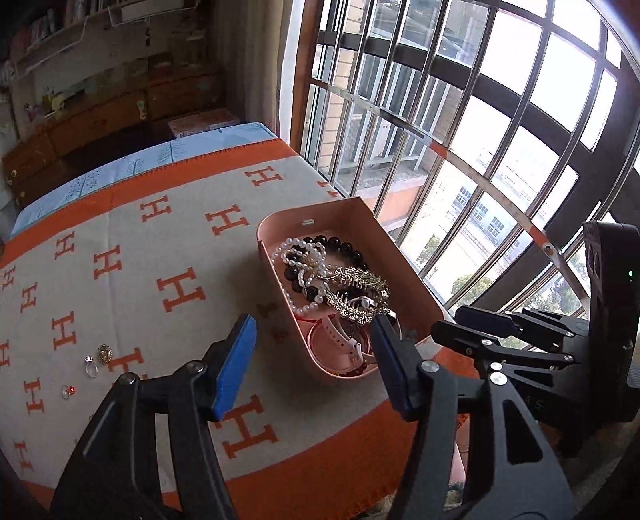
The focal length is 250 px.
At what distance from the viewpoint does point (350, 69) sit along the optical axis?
656 mm

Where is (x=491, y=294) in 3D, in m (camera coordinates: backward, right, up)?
(-0.483, 0.438, -0.107)

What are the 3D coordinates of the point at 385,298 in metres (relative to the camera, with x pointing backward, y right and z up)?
(-0.218, 0.067, -0.044)

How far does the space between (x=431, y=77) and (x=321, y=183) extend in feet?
1.30

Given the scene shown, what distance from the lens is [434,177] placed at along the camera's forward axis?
0.52 m

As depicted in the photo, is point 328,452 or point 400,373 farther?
point 328,452

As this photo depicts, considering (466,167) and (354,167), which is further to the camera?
(354,167)

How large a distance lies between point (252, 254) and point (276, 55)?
582 millimetres

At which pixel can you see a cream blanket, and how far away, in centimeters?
(132, 256), 24.2 centimeters

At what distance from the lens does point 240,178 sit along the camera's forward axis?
1.183ft

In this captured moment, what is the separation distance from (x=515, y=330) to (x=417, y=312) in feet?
0.34

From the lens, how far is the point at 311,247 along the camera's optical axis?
26.0 centimetres

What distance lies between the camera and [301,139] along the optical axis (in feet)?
3.15

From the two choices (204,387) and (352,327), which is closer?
(204,387)

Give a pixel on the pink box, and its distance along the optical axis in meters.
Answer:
[400,256], 0.240 meters

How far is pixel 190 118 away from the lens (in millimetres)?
765

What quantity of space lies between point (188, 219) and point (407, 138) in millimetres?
535

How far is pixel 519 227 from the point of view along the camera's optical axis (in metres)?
0.36

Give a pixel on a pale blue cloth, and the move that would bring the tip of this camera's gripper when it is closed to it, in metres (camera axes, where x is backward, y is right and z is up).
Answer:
(132, 168), offset (-0.228, -0.348, 0.193)

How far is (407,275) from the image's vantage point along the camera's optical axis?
234mm
